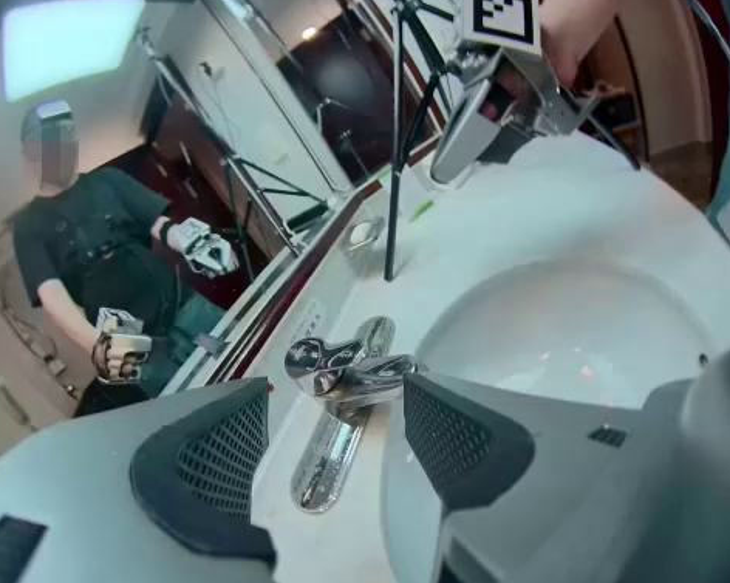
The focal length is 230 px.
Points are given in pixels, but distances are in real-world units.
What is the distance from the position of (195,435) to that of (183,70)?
53.92 inches

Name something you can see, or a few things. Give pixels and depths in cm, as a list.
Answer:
- faucet [344, 371]: 22.2 cm

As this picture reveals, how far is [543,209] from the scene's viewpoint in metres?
0.357

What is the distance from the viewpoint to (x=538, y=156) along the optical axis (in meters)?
0.483

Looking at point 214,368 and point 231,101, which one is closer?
point 214,368

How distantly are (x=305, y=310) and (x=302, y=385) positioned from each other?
154 millimetres

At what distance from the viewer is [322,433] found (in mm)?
269

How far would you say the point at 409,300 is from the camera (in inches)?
14.92

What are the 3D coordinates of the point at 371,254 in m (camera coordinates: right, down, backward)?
(0.018, -0.090, -0.560)

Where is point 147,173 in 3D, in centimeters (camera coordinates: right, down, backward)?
(-145.3, -75.9, -104.9)

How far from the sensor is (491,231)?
39.6cm

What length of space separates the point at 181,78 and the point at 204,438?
1371 mm

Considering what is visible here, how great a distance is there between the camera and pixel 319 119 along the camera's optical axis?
0.702 meters

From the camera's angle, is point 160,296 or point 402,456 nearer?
point 402,456

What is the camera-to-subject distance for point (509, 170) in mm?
508

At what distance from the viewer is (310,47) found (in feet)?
1.803

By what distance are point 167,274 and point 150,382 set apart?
371 mm

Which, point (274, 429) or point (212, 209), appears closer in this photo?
point (274, 429)
